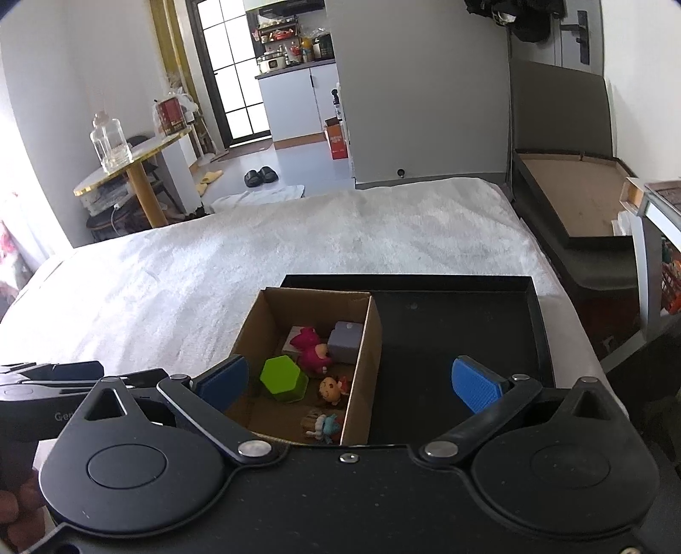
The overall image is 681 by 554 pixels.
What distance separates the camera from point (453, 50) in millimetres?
1211

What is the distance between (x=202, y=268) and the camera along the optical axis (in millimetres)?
677

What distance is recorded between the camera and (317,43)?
225.5cm

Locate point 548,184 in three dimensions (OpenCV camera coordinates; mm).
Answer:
(499, -241, 656)

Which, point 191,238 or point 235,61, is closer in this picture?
point 191,238

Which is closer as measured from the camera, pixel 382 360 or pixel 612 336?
pixel 382 360

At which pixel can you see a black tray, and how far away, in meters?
[539,324], 0.388 meters

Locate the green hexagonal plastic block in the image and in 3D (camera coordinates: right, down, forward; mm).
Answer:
(284, 379), at (-77, 117, 360)

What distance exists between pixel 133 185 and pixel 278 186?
113.9 centimetres

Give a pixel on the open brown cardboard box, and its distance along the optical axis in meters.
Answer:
[366,341], 0.344 meters

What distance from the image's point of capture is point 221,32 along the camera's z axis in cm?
226.2

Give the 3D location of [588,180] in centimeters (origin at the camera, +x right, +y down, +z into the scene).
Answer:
(65.1, -27.4, 65.1)

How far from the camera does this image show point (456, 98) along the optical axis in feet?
4.563

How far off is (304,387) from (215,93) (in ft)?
11.081

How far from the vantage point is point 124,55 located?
4.053 feet

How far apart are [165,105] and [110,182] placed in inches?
33.37

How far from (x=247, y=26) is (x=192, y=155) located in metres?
1.446

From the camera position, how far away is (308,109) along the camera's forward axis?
2.478 m

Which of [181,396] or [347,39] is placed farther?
[347,39]

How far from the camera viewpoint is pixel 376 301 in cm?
50.1
